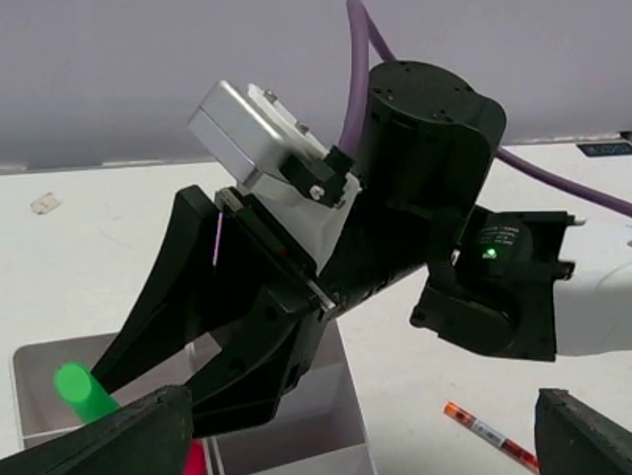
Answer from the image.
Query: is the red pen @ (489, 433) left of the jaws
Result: no
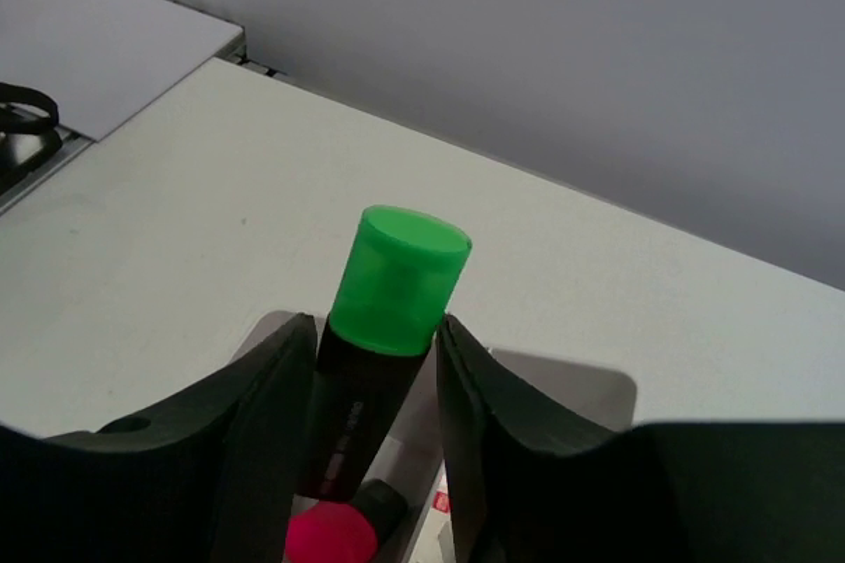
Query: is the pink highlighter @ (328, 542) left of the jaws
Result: yes
